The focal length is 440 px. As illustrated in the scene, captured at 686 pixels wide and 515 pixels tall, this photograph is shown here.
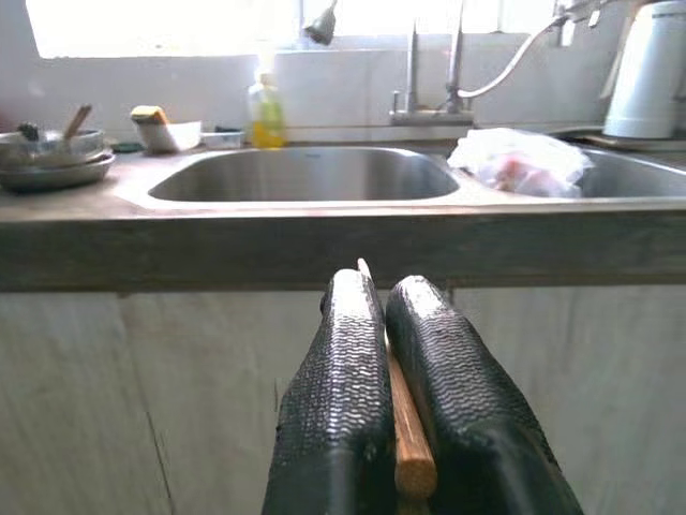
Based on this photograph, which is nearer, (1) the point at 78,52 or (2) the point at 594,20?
(2) the point at 594,20

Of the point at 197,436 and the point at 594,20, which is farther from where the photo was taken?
the point at 594,20

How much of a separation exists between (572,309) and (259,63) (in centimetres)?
71.3

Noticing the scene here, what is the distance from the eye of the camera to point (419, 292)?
0.084 metres

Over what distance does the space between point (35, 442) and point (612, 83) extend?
1.168m

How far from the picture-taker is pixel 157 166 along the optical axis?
731mm

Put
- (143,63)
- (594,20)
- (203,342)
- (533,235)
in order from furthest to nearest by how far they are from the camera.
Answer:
(143,63)
(594,20)
(203,342)
(533,235)

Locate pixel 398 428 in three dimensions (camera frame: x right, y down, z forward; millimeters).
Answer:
(8, 26, 63)

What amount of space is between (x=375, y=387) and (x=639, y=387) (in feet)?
2.097

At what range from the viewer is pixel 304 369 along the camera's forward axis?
0.066m

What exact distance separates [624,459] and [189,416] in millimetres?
600

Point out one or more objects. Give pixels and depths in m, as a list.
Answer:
- chopsticks (408, 433): 0.063 m

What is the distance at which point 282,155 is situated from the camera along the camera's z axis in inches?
35.72

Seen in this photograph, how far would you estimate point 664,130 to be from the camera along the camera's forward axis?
813 millimetres

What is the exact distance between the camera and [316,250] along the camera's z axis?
0.456 m

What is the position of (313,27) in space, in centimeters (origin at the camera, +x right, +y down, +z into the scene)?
(-4.6, -35.0, 68.0)

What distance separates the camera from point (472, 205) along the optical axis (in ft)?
1.541

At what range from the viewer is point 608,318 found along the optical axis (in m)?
0.513
